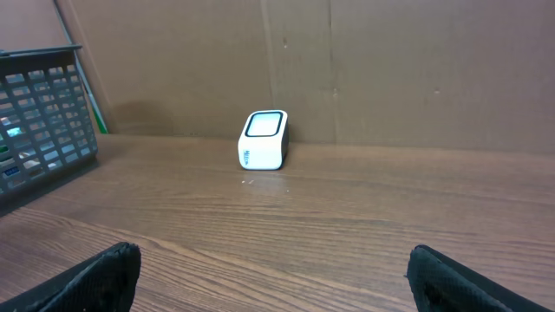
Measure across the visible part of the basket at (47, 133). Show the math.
Real span: about 25.4 cm
Edges: (39, 49), (48, 176)
Span in the image = sqrt((48 - 39)^2 + (176 - 49)^2) = 127 px
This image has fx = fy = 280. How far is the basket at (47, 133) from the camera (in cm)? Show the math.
Distance from the camera = focal length * real span / span in the image = 280 * 25.4 / 127 = 56.0 cm
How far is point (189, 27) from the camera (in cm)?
67.6
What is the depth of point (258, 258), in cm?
35.1
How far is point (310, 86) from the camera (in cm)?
61.0
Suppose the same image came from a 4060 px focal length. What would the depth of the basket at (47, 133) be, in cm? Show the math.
Distance from the camera = focal length * real span / span in the image = 4060 * 25.4 / 127 = 812.0 cm
